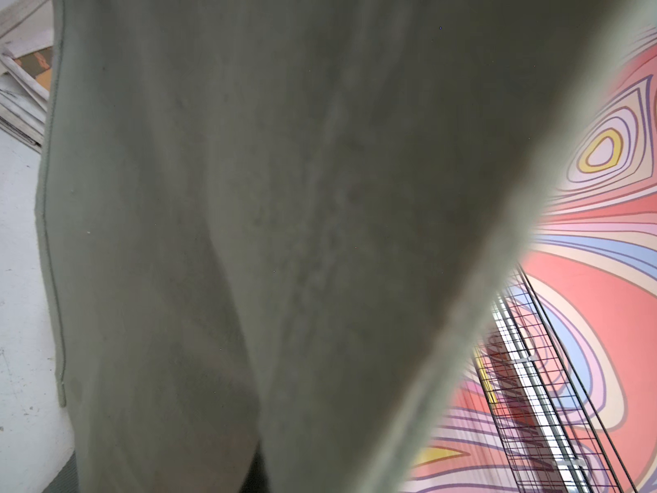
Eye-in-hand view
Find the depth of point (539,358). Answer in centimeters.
51.5

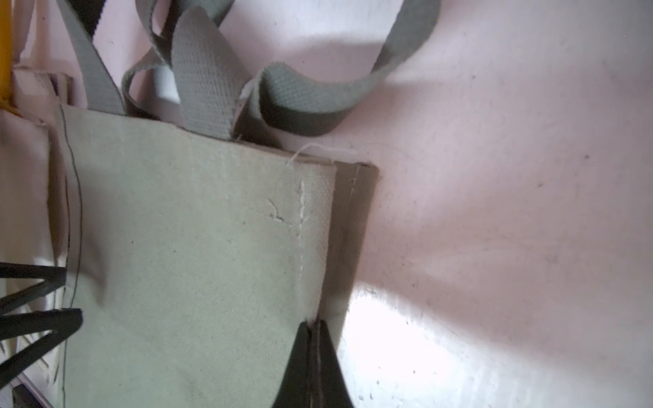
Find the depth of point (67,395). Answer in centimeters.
26.5

